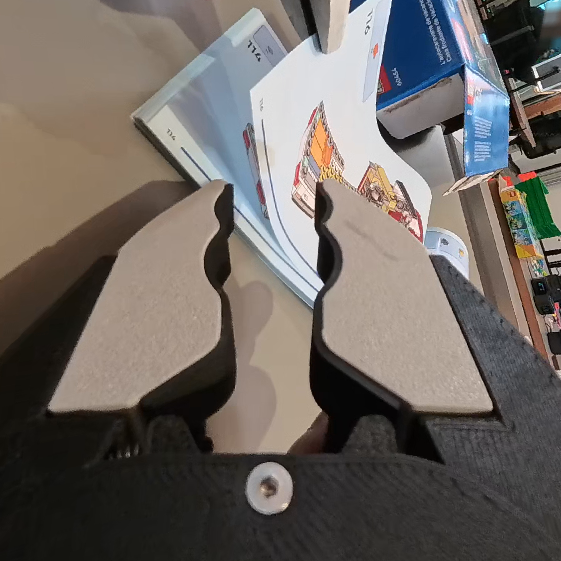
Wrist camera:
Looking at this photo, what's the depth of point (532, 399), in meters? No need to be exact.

I'd estimate 0.07 m.

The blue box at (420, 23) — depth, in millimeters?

Its depth is about 250 mm.

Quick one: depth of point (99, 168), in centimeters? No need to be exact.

Approximately 12 cm.

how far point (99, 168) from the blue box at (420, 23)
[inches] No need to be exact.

I get 10 in.

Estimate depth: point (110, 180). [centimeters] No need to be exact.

It's about 13 cm away.

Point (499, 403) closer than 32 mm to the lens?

no

